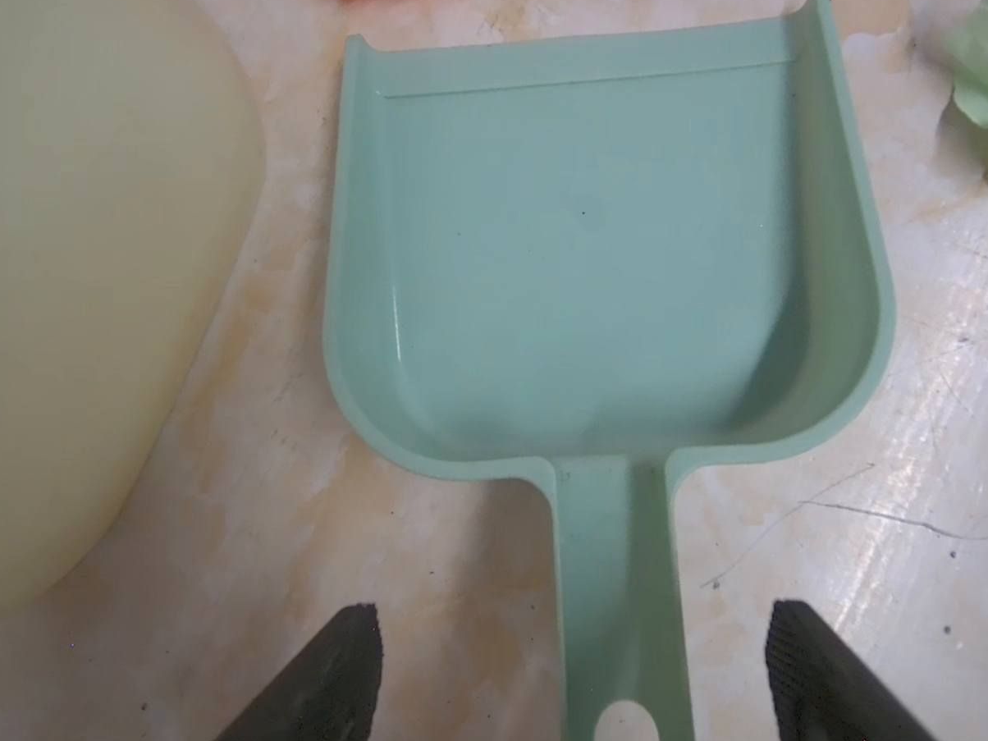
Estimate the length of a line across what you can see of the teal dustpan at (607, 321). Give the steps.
Physical size ≈ 17.2 cm
Edge pixels: (581, 38), (643, 706)
Apparent size = √((643 − 581)² + (706 − 38)²) = 671 px
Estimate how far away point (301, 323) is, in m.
0.168
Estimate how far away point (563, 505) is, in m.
0.123
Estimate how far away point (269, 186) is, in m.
0.176
